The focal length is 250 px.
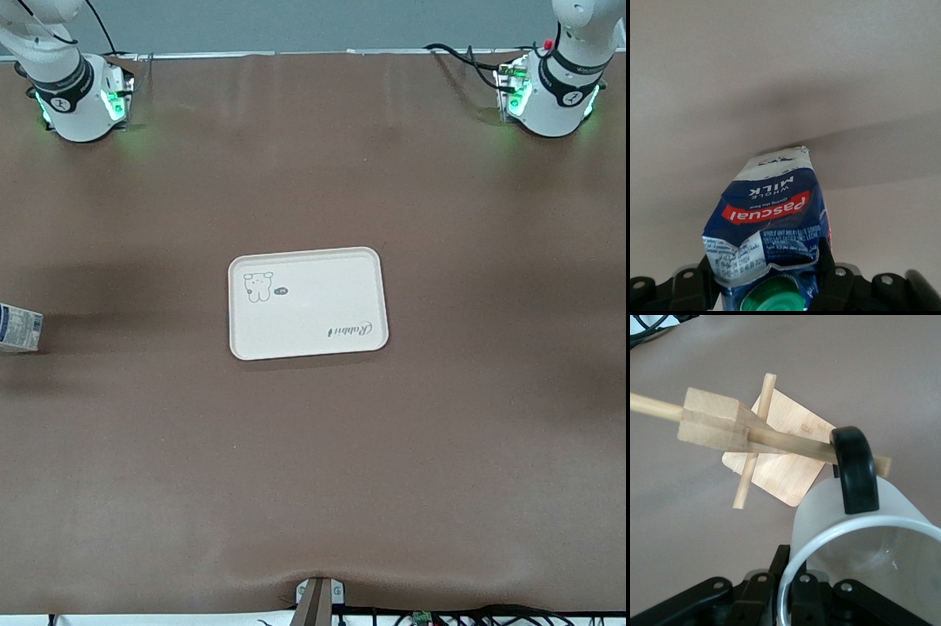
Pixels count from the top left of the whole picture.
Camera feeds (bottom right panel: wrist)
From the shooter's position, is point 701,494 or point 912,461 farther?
point 701,494

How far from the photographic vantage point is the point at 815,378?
1.470 feet

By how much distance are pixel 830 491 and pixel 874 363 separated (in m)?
0.381

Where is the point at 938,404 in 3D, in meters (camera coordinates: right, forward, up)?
(0.277, 0.431, 0.119)

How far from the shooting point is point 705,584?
0.115 meters

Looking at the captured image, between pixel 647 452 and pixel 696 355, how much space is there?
196 mm

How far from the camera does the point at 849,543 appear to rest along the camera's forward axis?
0.625 ft

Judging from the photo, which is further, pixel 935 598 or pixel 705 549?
pixel 705 549

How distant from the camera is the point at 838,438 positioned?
117 mm

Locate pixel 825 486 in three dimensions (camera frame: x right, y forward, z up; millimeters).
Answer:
(25, 157, -10)

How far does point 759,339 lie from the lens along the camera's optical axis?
454mm

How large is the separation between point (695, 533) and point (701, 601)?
15.74 inches

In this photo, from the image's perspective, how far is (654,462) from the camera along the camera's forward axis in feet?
1.563

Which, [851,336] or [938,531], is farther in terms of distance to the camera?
[851,336]

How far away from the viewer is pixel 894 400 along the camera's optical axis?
43.7 cm

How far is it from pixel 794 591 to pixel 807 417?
0.366 m

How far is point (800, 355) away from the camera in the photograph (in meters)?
0.449
